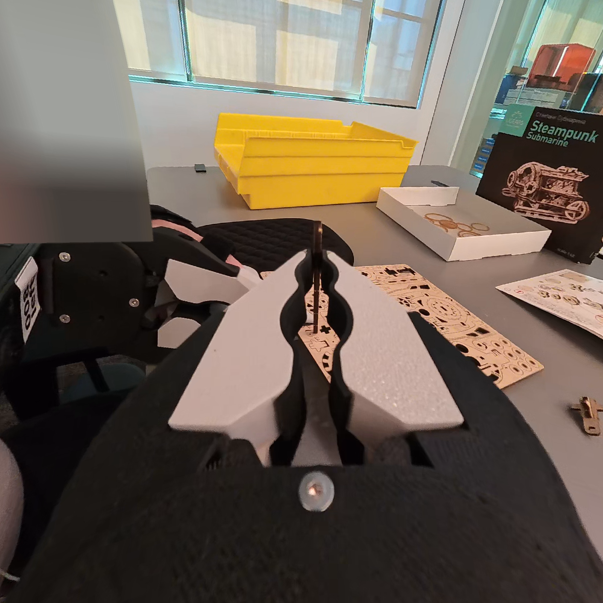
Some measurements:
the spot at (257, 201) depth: 43.6 centimeters
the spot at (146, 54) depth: 208.8 centimeters
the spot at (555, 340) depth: 26.2 centimeters
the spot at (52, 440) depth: 30.6 centimeters
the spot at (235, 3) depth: 208.1 centimeters
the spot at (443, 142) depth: 303.9 centimeters
